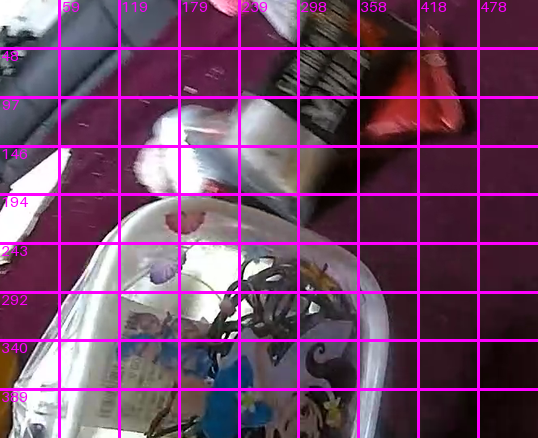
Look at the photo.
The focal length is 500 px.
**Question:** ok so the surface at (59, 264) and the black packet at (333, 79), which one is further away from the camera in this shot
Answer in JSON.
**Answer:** {"result": "surface at (59, 264)"}

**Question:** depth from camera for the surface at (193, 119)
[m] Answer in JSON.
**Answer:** {"result_m": 0.264}

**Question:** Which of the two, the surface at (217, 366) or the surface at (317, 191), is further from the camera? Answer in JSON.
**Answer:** {"result": "surface at (317, 191)"}

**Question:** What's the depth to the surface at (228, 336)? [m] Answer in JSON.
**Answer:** {"result_m": 0.092}

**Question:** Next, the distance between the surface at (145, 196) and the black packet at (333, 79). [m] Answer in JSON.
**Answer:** {"result_m": 0.207}

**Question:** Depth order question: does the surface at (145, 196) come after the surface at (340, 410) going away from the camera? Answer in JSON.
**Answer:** {"result": true}

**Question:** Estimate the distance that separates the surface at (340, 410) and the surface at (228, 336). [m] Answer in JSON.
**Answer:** {"result_m": 0.029}

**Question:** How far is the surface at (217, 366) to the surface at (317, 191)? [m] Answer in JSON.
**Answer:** {"result_m": 0.166}

